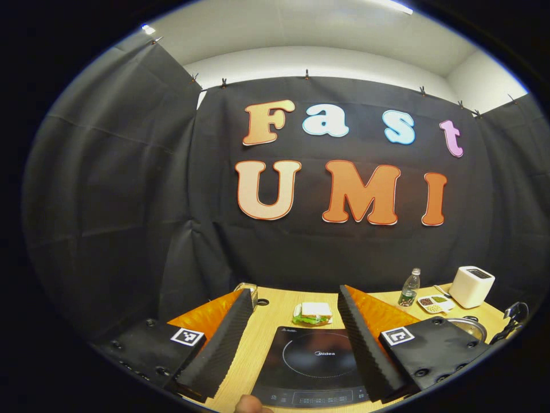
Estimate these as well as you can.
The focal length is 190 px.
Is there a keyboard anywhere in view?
No, no keyboard
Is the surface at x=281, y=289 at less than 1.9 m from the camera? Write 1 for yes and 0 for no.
1
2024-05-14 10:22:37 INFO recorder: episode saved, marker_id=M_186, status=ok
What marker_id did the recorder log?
M_186
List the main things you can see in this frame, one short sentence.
A two-jaw gripper, an induction cooktop, a clear bottle, a white toaster-like appliance and a sandwich-like item on a table, with large letters on a black curtain behind.
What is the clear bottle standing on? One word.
Table
